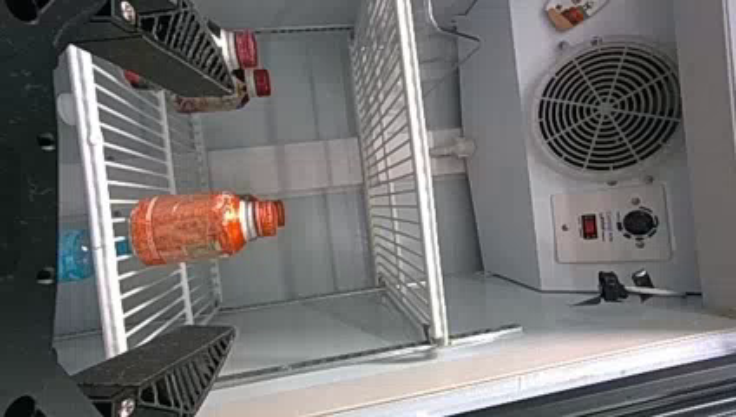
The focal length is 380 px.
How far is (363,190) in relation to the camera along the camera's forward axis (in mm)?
691

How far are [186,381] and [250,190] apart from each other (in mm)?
542

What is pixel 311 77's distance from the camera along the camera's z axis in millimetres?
676

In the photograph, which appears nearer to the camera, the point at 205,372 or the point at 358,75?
the point at 205,372

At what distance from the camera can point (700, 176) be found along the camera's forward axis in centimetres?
38.8

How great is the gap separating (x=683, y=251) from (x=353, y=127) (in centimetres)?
51.3

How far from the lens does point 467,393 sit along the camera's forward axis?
0.308m

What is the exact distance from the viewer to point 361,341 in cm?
43.3

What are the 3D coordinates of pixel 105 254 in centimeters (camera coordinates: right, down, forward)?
(-22.3, 4.0, 31.0)

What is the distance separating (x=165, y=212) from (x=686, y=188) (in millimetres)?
572

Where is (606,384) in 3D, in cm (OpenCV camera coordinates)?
(20.2, 15.5, 32.4)

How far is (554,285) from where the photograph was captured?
52.1 centimetres

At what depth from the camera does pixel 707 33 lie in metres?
0.366

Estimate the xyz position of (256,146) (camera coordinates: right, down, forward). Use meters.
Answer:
(-0.204, -0.104, 0.652)

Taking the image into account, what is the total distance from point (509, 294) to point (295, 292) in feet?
1.174

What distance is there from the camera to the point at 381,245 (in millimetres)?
635

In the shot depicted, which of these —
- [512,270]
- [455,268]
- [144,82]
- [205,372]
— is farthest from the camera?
[455,268]

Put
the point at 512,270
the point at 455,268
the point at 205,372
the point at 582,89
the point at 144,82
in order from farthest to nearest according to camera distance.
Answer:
the point at 455,268
the point at 512,270
the point at 582,89
the point at 144,82
the point at 205,372

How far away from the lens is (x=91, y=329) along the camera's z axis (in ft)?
2.048

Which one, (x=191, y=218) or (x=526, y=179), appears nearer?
(x=191, y=218)

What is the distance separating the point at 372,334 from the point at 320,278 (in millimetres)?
244

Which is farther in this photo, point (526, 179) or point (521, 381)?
point (526, 179)

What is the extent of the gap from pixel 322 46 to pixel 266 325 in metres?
0.484
